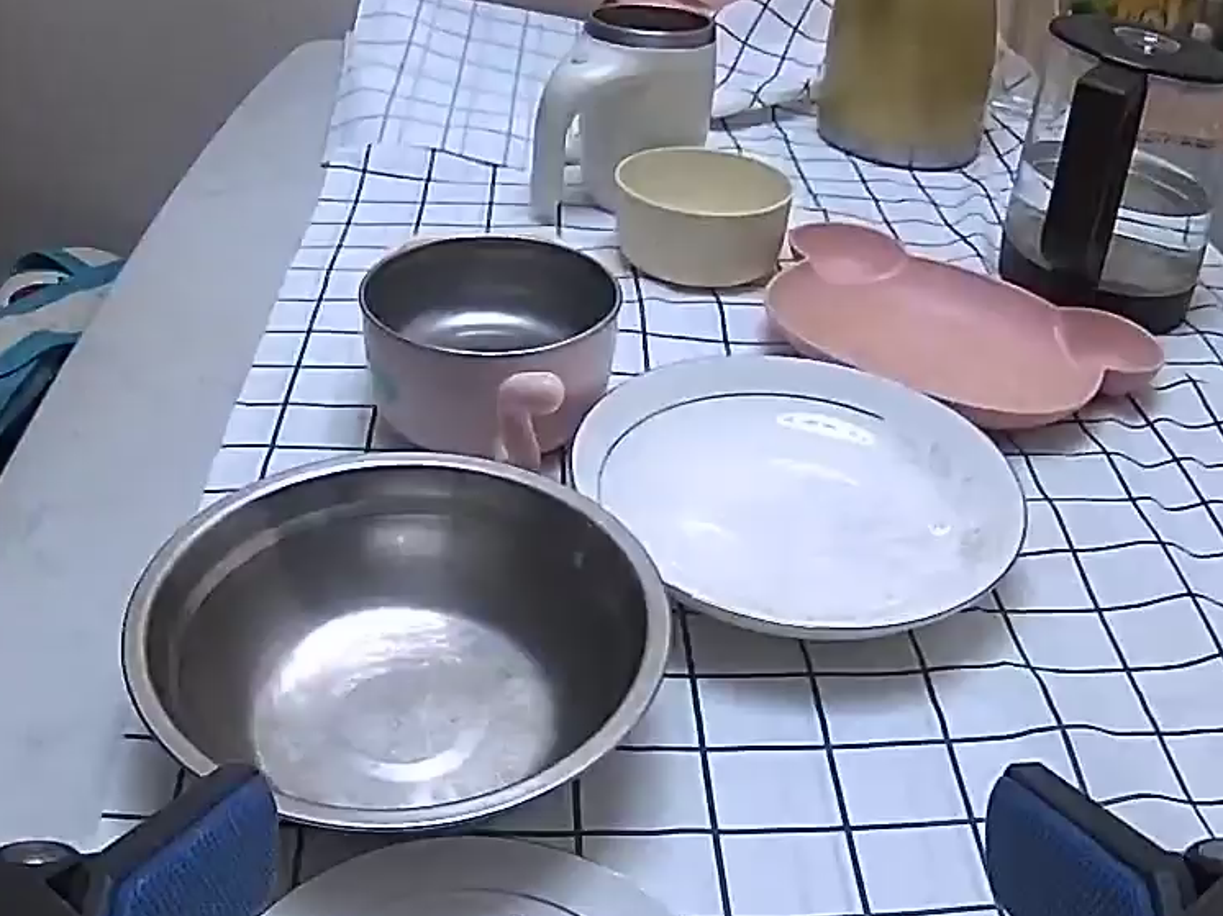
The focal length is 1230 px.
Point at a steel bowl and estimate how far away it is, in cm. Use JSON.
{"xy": [422, 639], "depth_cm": 47.1}
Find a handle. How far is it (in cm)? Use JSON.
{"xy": [531, 395], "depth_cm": 49.4}
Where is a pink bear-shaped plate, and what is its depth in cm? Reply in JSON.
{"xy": [959, 336], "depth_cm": 68.7}
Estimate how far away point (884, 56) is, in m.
0.896
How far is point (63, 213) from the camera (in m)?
1.298
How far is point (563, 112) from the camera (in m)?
0.749
